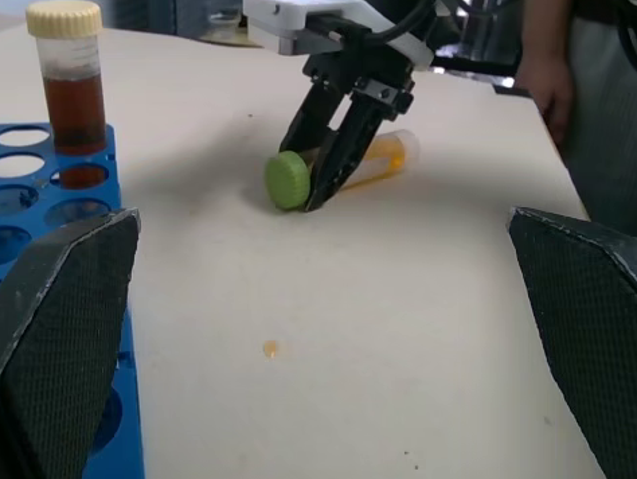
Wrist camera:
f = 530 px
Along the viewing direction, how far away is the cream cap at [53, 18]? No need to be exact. 10 inches
